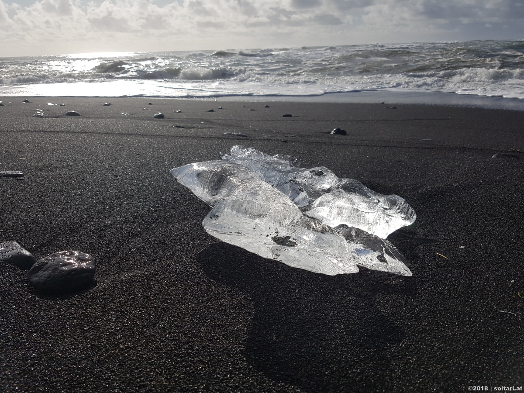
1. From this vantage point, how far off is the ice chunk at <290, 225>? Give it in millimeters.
732 mm
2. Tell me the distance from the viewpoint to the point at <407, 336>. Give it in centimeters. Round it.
58 cm
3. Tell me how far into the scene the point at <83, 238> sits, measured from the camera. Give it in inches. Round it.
30 in
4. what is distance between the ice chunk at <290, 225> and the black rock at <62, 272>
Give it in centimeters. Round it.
29 cm
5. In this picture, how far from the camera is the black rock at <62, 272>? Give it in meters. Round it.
0.64 m
